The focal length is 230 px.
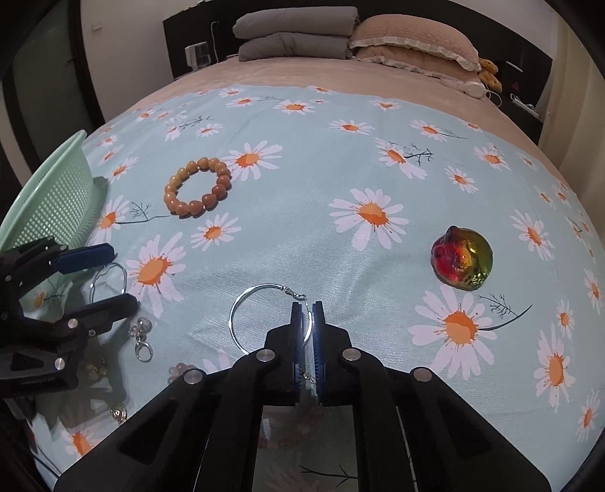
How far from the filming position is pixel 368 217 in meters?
0.158

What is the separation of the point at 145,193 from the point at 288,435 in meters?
0.230

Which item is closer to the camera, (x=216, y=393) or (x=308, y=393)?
(x=216, y=393)

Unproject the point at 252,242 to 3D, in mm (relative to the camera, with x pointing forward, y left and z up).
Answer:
(149, 32, 6)

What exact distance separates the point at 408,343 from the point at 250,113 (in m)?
0.325

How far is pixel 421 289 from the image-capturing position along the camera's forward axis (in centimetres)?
12.5

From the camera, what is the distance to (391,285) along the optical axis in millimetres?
127

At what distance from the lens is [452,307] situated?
115mm

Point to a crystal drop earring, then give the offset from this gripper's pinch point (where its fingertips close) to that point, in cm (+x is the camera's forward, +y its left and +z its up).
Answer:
(141,335), offset (-1.8, 9.9, -1.4)

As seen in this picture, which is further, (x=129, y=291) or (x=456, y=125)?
(x=456, y=125)

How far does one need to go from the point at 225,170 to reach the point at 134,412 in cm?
19.9

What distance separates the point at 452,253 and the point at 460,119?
0.384 metres

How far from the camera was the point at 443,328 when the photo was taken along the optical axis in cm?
10.9

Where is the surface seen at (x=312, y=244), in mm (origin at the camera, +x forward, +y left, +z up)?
(146, -7, 5)

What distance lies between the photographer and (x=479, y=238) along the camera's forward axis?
120 mm

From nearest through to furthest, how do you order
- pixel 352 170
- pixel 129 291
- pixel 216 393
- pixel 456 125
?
pixel 216 393 < pixel 129 291 < pixel 352 170 < pixel 456 125

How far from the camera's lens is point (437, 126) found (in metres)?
0.275

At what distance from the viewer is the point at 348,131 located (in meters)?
0.238
